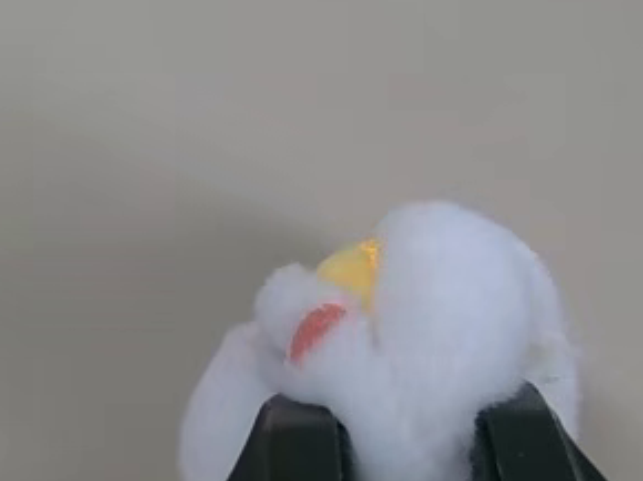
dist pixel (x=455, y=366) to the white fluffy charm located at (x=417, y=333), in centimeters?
approx. 0.5 cm

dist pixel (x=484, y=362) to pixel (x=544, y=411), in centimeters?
approx. 0.7 cm

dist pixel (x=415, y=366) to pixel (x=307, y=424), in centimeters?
approx. 1.1 cm

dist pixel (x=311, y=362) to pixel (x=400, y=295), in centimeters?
approx. 1.1 cm

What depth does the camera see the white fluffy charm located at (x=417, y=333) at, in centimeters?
approx. 7.9 cm

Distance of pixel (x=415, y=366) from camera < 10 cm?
yes

